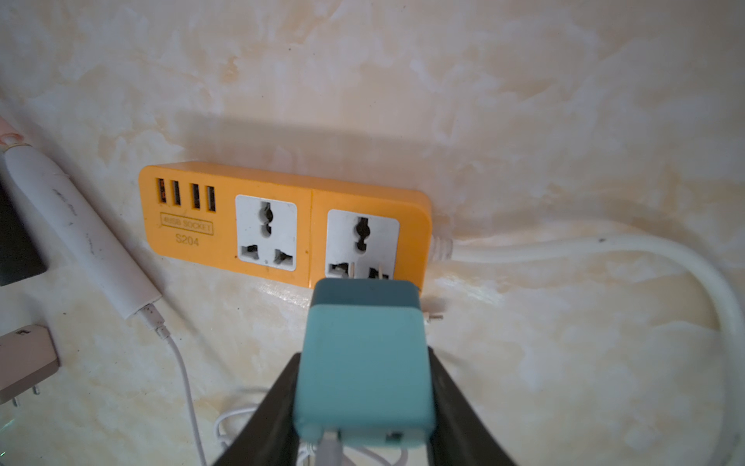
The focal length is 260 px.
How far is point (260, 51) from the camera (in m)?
0.139
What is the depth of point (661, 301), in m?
0.126
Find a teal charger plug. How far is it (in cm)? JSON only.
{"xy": [363, 390], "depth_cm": 7.4}
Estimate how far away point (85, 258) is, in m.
0.178
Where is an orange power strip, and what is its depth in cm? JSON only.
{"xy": [291, 228], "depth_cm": 12.6}
